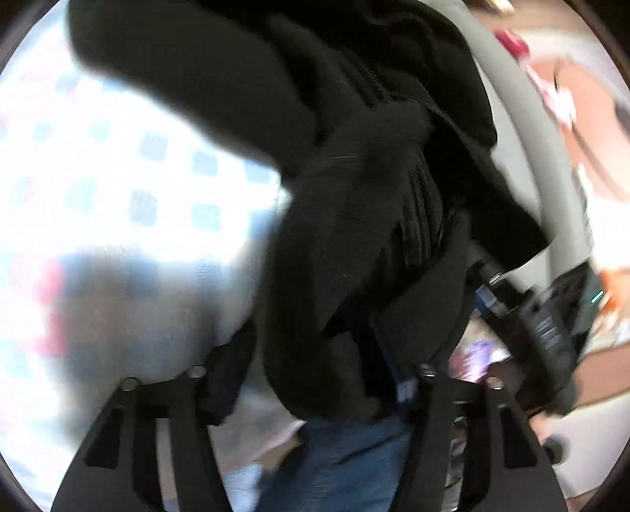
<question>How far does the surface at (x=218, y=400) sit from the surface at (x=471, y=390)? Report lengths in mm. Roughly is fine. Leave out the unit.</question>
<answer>93</answer>
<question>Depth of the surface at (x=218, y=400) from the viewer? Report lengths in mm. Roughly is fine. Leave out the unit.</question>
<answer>67</answer>
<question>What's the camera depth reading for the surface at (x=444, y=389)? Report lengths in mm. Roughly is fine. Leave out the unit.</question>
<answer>68</answer>
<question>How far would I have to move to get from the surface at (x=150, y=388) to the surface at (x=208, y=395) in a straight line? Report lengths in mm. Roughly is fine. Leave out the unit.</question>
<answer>21</answer>
